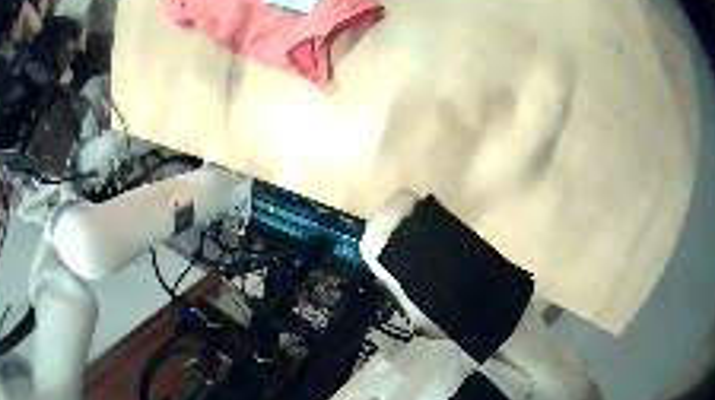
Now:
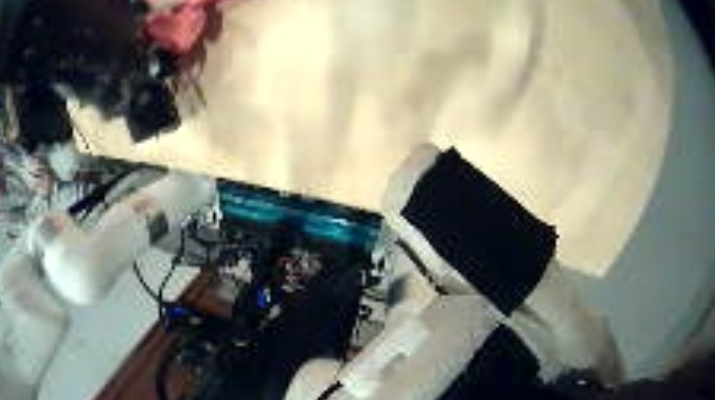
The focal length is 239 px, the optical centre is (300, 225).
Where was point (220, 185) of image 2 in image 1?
[255, 189]
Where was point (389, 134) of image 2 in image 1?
[448, 165]
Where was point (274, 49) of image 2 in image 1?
[348, 60]
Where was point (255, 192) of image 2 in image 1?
[289, 202]
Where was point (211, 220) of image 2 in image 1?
[236, 224]
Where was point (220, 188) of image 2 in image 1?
[254, 192]
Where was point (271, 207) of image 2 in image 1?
[302, 222]
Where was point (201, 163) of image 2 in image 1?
[242, 163]
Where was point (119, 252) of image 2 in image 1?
[138, 236]
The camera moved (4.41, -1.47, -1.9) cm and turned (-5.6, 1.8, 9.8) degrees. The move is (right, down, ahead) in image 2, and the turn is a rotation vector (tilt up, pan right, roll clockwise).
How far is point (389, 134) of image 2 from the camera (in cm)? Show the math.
Same point in image 1: (448, 165)
Lens distortion: too large to triangulate
Depth ≈ 26.1 cm
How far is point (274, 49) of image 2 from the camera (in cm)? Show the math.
Same point in image 1: (348, 60)
Lens distortion: too large to triangulate
Depth ≈ 24.7 cm
